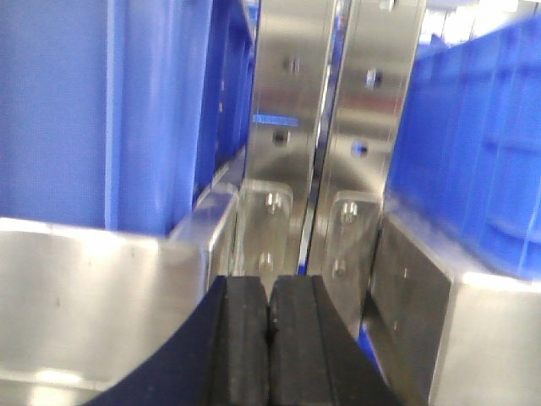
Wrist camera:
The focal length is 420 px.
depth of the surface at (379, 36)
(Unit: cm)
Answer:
approximately 28.0 cm
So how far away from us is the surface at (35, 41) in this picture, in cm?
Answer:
approximately 20.1 cm
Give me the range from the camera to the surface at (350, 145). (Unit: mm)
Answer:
approximately 310 mm
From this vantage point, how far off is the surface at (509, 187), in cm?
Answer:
approximately 27.2 cm
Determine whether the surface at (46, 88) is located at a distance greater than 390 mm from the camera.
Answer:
no
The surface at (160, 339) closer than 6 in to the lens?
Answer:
no
